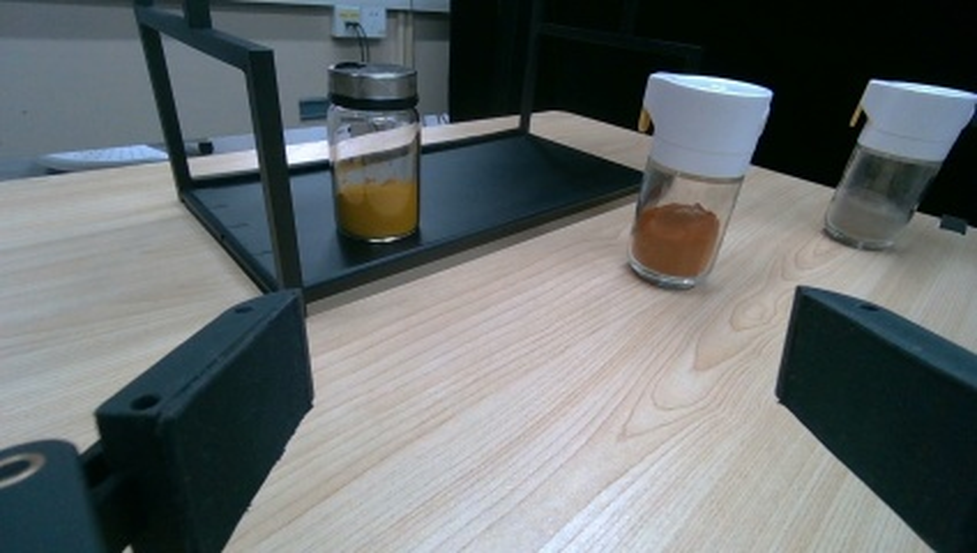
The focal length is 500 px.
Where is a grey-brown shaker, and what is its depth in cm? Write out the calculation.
Position in the image: (892, 162)
Endpoints: (857, 248), (925, 87)
Size in the image = sqrt((925 - 857)^2 + (248 - 87)^2) = 175 px
Real size ≈ 14.7 cm
Distance = focal length * real size / size in the image = 500 * 14.7 / 175 = 42.0 cm
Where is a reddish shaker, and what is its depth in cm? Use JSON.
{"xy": [692, 178], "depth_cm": 34.1}
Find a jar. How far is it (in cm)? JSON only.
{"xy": [374, 150], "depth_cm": 35.3}
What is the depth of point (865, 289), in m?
0.418
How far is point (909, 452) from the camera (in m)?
0.072
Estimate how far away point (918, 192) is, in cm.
44.1
